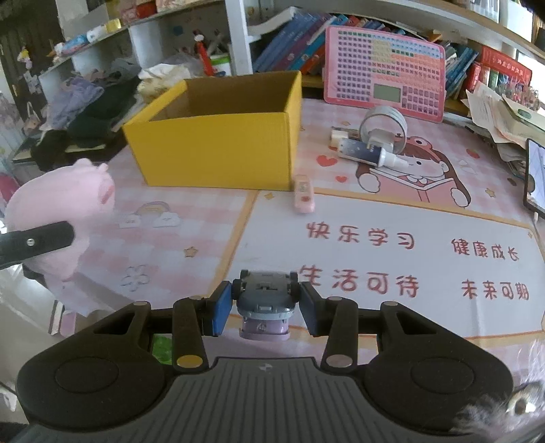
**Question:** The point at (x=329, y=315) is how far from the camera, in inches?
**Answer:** about 3.7 in

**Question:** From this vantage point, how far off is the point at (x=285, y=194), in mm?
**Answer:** about 351 mm

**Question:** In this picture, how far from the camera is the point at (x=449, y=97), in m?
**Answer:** about 0.516 m

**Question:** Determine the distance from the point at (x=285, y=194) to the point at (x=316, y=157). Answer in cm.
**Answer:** about 10.5 cm

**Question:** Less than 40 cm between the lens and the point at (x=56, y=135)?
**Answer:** no

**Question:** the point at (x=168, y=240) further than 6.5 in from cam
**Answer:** yes

